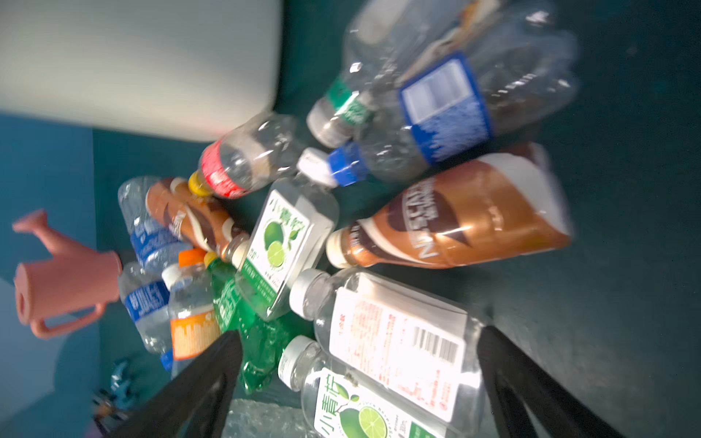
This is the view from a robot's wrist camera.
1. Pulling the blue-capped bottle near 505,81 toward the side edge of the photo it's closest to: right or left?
right
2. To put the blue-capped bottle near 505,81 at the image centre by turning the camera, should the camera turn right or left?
right
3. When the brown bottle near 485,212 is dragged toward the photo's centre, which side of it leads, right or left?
left
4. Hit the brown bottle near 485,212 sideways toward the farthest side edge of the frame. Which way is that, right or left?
left
